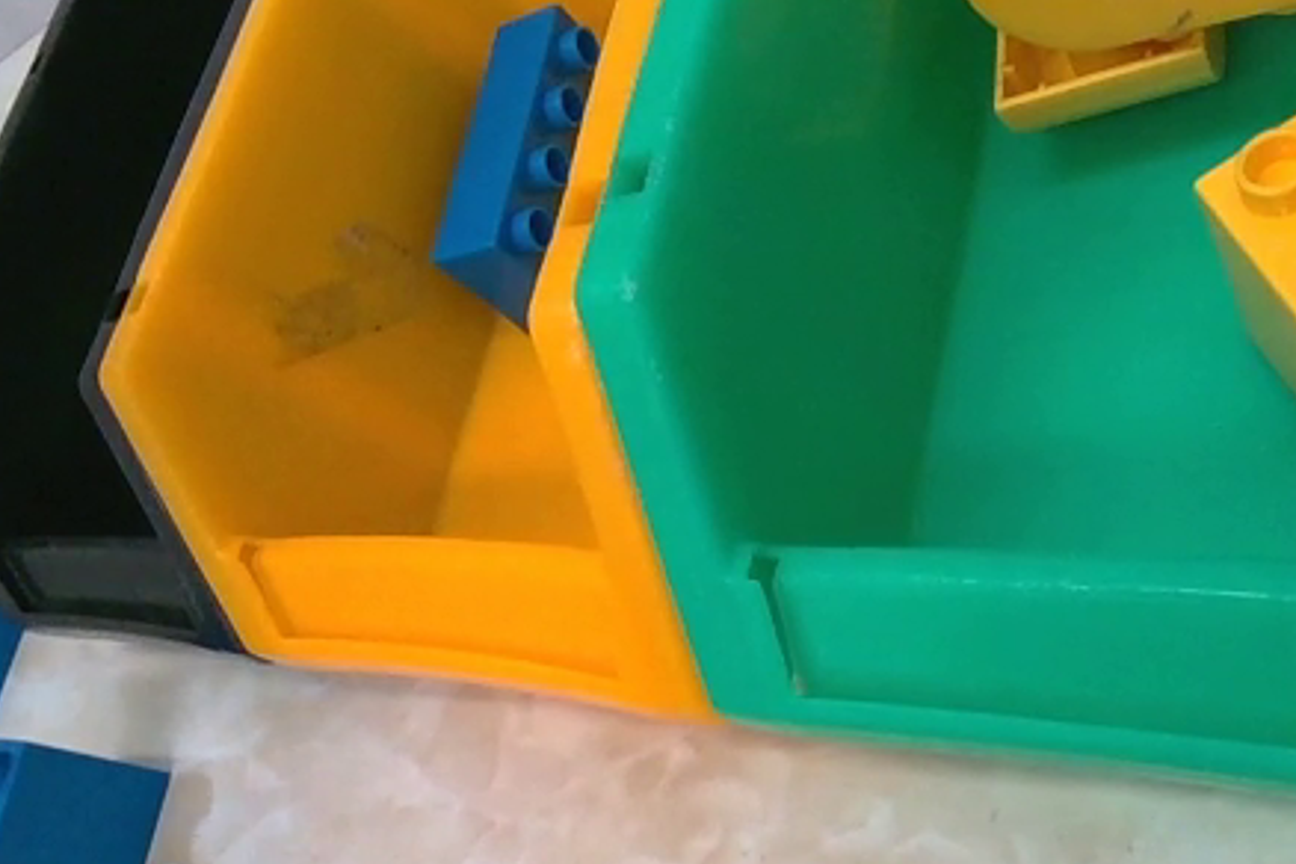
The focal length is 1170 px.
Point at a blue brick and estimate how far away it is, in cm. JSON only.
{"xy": [519, 143], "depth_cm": 24.5}
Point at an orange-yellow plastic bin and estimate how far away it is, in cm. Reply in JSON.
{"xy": [389, 468], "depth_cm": 25.6}
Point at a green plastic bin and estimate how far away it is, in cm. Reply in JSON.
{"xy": [986, 489], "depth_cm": 18.7}
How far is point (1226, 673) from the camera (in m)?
0.124
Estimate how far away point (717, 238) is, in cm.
14.7
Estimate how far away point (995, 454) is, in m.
0.188
